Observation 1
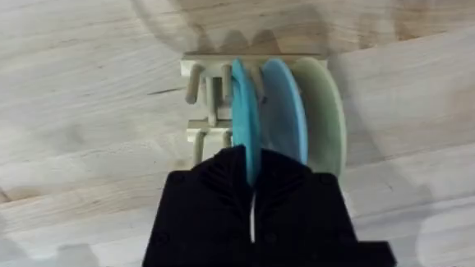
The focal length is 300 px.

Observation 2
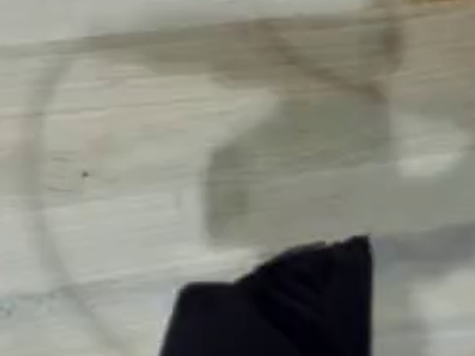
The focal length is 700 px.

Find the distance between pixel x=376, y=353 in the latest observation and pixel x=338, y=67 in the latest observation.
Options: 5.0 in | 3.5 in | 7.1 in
7.1 in
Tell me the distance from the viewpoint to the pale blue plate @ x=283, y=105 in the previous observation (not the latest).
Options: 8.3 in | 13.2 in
8.3 in
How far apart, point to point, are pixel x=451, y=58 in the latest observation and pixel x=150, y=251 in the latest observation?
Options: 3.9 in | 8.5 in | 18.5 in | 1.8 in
8.5 in
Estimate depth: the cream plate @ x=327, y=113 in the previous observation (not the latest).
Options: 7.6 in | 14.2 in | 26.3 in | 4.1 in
7.6 in
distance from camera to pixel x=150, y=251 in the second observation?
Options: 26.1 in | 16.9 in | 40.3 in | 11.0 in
16.9 in
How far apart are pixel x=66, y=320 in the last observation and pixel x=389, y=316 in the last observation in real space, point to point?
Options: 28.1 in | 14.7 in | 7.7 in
7.7 in
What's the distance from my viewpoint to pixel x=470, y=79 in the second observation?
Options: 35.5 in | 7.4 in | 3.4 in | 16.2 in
16.2 in
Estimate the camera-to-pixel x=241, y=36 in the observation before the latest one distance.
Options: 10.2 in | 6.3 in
10.2 in
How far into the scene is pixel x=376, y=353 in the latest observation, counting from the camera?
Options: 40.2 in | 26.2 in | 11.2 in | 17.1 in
17.1 in
